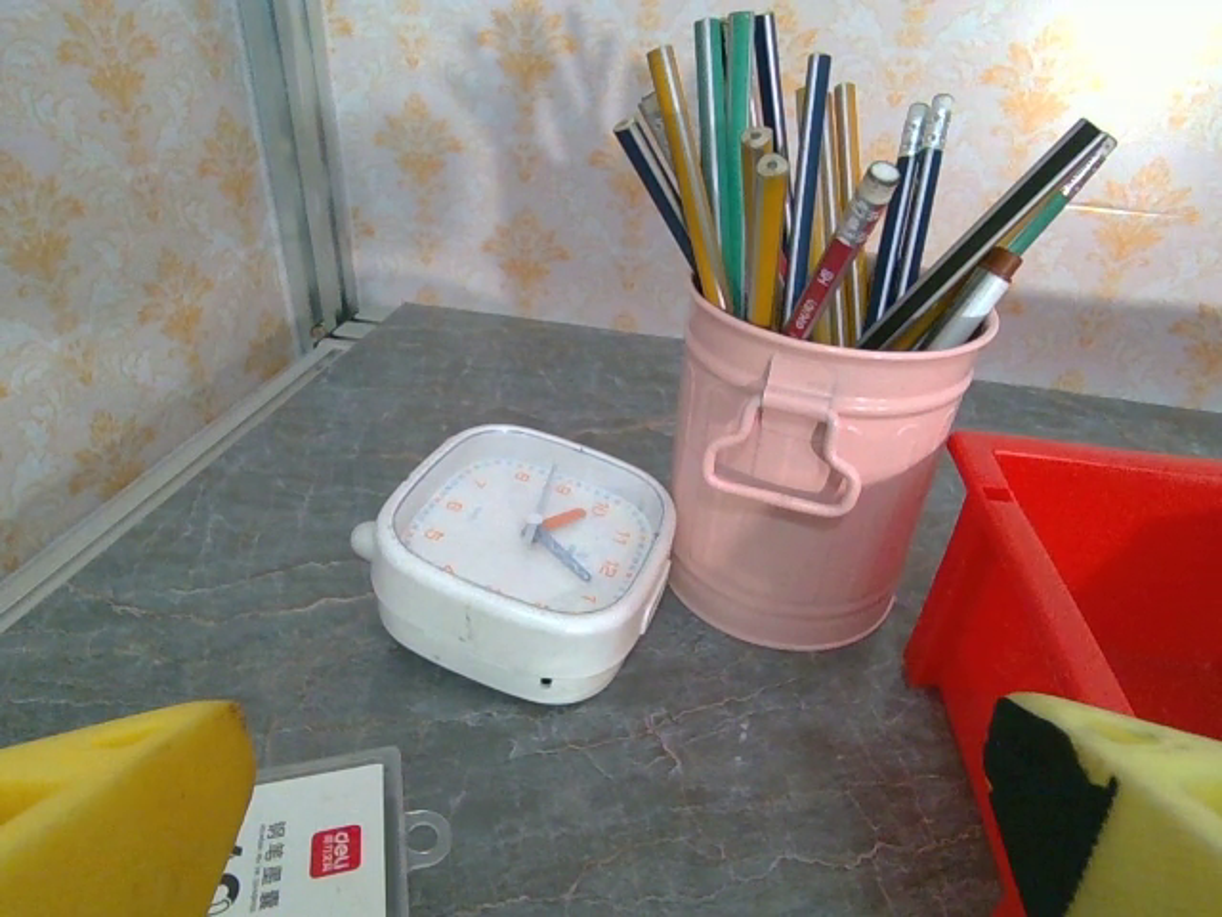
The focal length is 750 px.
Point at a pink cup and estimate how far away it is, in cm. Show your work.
Location: (808, 444)
Edge pixels: (675, 461), (928, 485)
Size in the image = √((928 − 675)² + (485 − 461)²) = 254 px
Physical size ≈ 8.0 cm
Distance = focal length × physical size / size in the image = 750 × 8.0 / 254 = 23.6 cm
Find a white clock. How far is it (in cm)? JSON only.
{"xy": [520, 553], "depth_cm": 24.4}
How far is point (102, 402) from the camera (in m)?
0.371
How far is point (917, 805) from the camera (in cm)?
21.3
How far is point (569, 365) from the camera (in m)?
0.442
